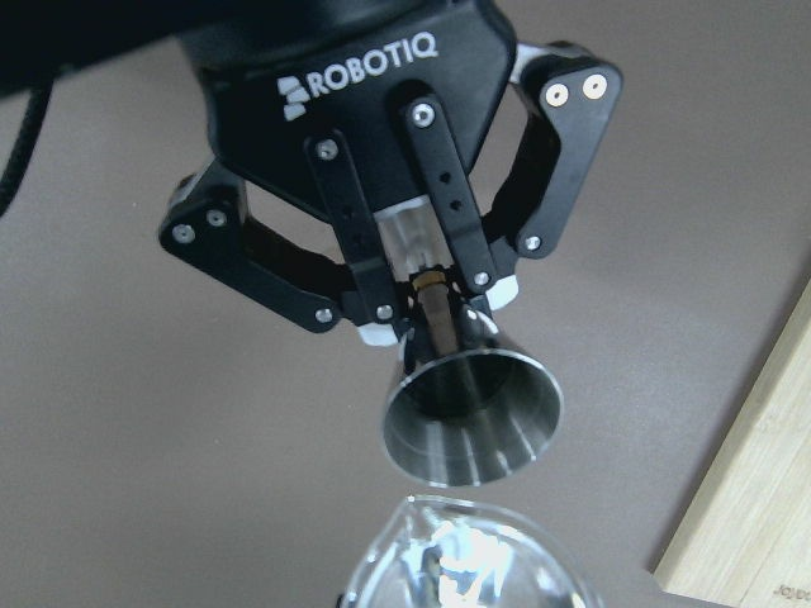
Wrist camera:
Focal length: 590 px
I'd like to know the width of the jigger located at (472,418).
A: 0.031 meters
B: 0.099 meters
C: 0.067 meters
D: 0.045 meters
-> D
